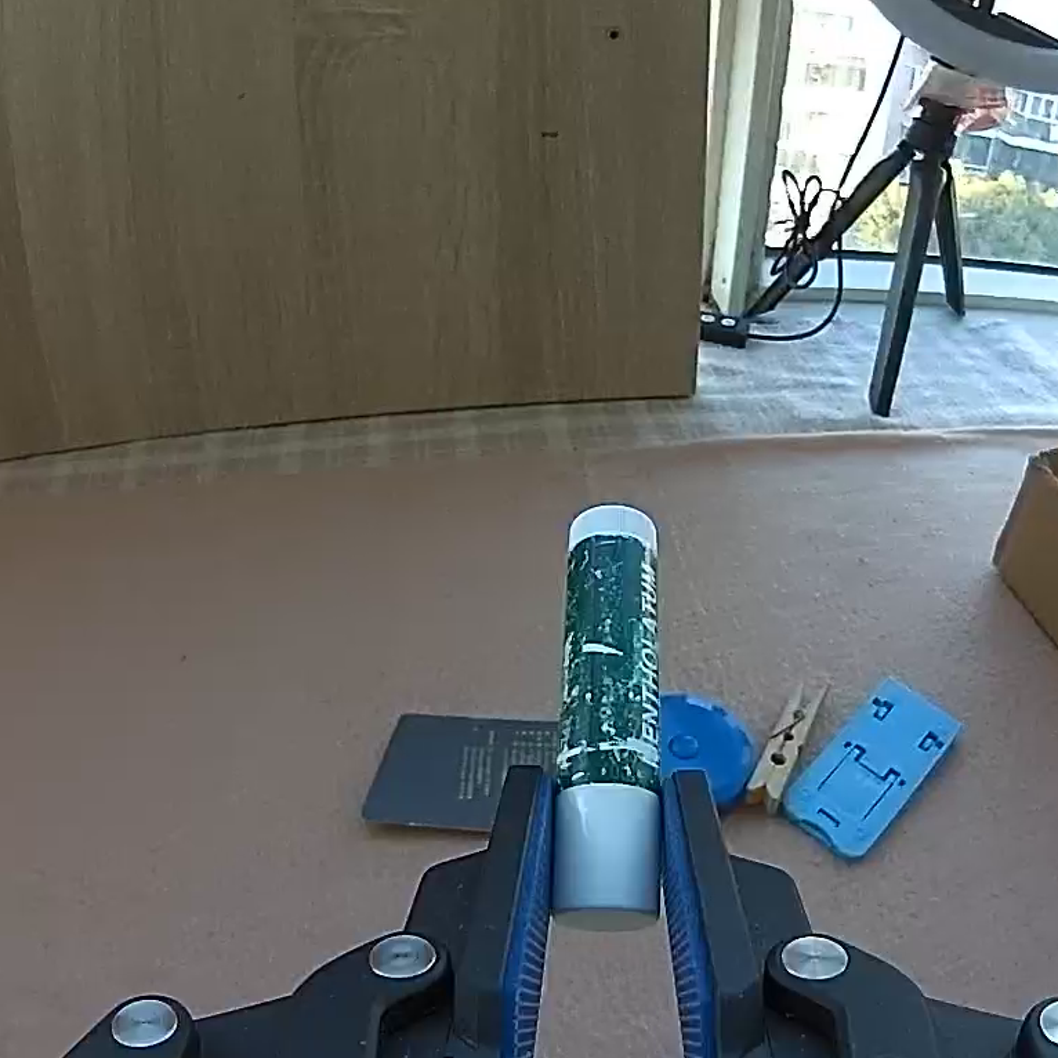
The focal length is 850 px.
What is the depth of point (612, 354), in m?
0.471
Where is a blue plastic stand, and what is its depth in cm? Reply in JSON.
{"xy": [872, 767], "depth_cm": 29.8}
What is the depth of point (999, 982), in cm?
23.8
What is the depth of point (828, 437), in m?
0.461
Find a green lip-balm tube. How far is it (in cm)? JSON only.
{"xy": [609, 649], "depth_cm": 13.1}
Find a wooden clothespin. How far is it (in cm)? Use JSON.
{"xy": [789, 732], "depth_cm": 30.3}
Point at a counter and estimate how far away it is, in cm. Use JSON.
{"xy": [50, 732], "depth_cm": 29.3}
